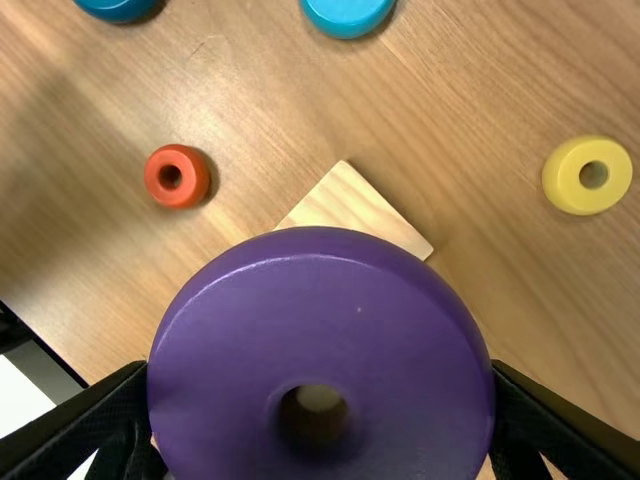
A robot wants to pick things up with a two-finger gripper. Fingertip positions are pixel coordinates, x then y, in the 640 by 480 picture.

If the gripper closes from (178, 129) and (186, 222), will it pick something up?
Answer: Yes

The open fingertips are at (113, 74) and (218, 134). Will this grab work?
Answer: No

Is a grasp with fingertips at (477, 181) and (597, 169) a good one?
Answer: No

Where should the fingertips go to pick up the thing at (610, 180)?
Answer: [[570, 228], [585, 119]]

